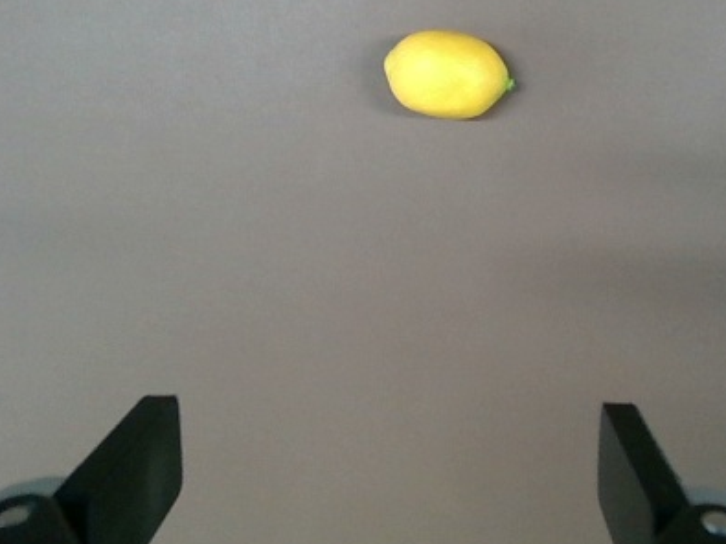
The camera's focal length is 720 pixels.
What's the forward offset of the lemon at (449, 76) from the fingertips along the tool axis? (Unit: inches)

13.3 inches.

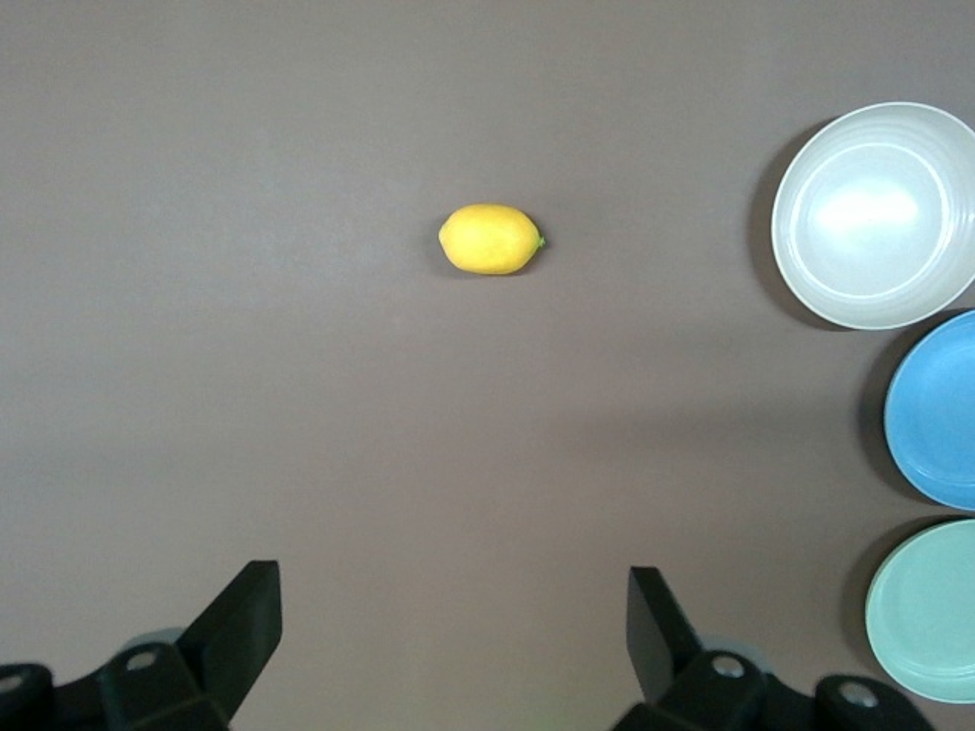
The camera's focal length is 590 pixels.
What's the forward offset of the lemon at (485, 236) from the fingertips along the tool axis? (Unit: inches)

14.1 inches.

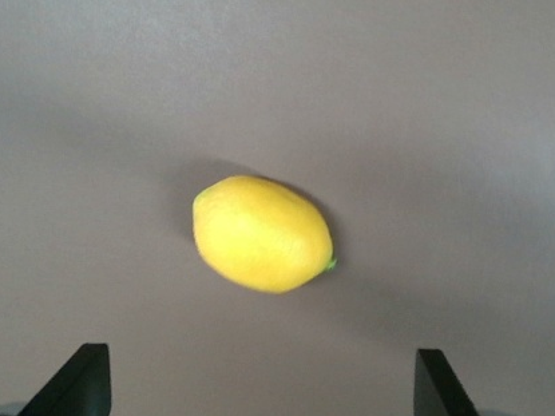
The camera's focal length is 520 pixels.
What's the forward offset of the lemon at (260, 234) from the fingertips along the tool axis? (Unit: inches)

5.0 inches.

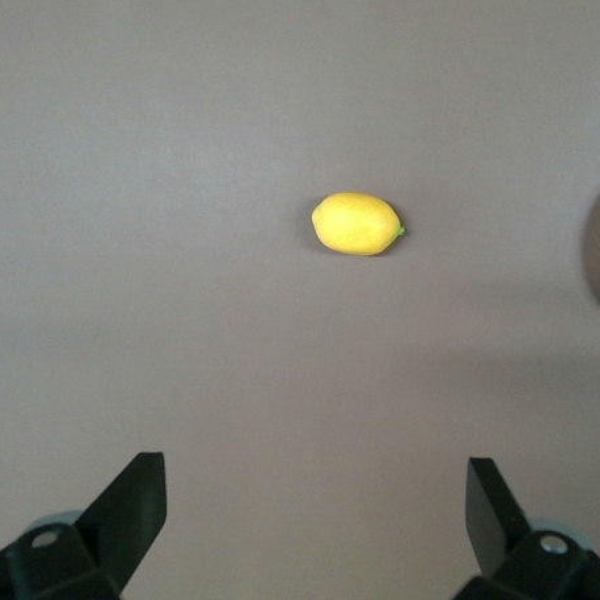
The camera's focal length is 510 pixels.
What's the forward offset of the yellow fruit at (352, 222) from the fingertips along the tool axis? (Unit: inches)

13.5 inches.

